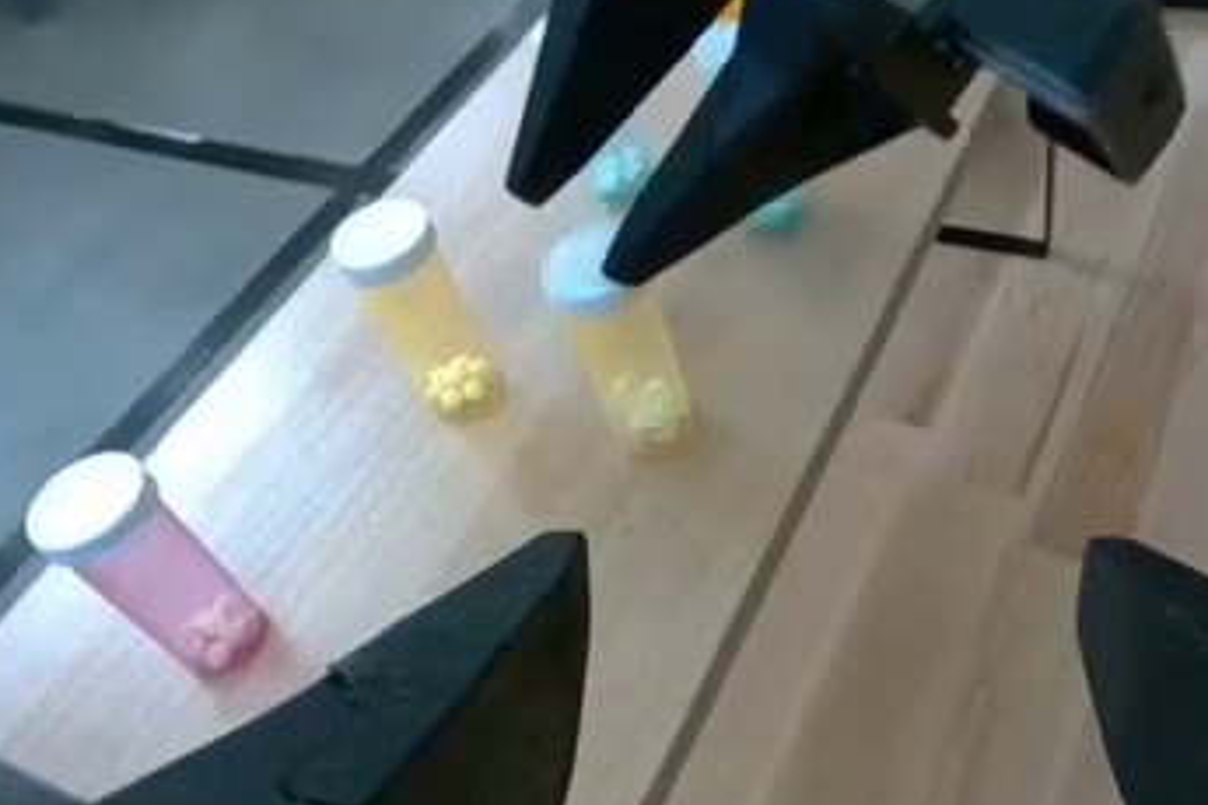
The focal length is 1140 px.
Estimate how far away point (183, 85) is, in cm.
252.5
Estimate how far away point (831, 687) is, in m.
0.41
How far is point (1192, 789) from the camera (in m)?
0.09
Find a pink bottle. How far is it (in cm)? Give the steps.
Position in the image: (103, 526)
Edge pixels: (114, 605), (188, 530)
Span in pixels = √((188 - 114)² + (605 - 530)²) = 105 px
Real span ≈ 2.3 cm
Depth = focal length × real span / span in pixels = 1140 × 2.3 / 105 = 25.0 cm
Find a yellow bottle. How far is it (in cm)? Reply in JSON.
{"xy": [383, 250], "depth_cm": 29.1}
